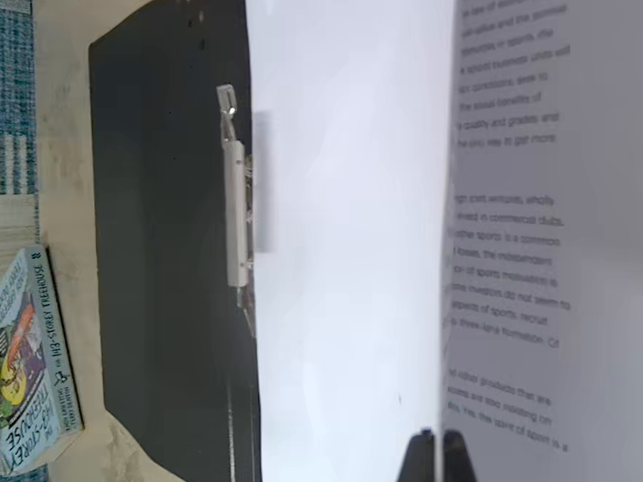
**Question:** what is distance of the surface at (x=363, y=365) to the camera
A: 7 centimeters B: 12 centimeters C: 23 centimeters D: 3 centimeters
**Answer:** C

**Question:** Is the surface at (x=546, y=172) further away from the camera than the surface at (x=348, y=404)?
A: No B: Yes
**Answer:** A

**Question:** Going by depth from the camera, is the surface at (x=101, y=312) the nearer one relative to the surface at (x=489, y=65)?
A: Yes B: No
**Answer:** B

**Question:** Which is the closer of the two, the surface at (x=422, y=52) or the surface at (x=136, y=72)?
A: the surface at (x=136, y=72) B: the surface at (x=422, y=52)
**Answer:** B

